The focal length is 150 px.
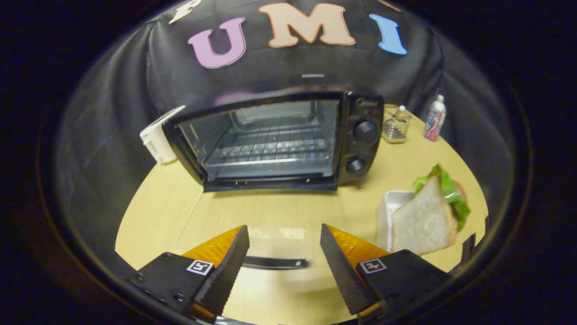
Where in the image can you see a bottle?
(434,119)

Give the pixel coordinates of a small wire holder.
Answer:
(396, 127)

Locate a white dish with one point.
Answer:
(390, 205)

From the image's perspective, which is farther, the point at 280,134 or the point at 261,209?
the point at 280,134

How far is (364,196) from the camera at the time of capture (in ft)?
0.862

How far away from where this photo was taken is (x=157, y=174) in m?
0.400

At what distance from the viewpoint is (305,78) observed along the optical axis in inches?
10.85

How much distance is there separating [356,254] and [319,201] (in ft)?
0.627

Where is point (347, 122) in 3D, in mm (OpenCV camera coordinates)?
(75, -59, 182)

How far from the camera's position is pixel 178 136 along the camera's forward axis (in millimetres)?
213

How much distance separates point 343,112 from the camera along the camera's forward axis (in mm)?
174

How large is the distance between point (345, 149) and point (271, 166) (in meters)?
0.144

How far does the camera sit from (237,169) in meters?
0.295

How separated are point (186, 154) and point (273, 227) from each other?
0.213m

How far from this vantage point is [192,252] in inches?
2.96

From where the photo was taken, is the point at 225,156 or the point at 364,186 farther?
the point at 225,156

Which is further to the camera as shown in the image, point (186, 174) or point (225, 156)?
point (186, 174)

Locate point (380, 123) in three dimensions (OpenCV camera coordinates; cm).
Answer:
(12.5, -6.1, 17.8)

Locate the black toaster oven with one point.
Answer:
(285,139)

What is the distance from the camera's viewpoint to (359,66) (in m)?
0.473

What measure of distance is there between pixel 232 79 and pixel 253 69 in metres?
0.107

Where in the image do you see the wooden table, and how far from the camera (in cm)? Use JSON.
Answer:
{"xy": [162, 205], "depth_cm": 28.5}
